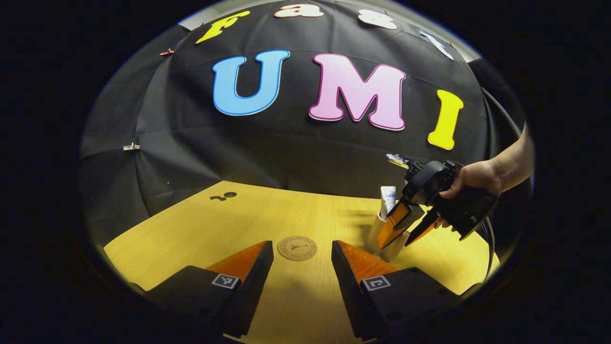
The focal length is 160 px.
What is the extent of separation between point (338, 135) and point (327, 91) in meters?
0.185

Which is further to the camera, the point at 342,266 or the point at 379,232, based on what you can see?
the point at 379,232

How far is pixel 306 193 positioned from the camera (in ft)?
2.037

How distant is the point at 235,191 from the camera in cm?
56.2

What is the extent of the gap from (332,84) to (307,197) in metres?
0.482

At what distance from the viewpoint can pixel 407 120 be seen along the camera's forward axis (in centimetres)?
45.3

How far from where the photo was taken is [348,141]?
0.524 metres

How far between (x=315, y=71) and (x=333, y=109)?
179 mm

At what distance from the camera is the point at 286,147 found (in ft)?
1.821

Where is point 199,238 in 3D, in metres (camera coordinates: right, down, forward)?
(-0.252, 0.167, 0.274)

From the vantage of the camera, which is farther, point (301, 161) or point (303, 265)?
point (301, 161)

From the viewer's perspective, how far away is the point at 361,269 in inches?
3.52

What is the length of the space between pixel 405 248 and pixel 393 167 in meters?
0.377

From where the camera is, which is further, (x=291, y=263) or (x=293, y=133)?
(x=293, y=133)

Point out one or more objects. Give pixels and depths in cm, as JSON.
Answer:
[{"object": "round coaster", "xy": [297, 248], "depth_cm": 30.0}, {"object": "black cloth wall", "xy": [286, 157], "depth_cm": 57.5}, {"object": "cup", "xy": [375, 230], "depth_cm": 28.8}, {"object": "toothpaste", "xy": [388, 198], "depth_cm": 31.8}]

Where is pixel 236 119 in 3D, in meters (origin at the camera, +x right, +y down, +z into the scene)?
(-0.259, -0.246, 0.505)

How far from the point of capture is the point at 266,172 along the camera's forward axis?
0.611 meters

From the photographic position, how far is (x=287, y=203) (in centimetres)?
51.4
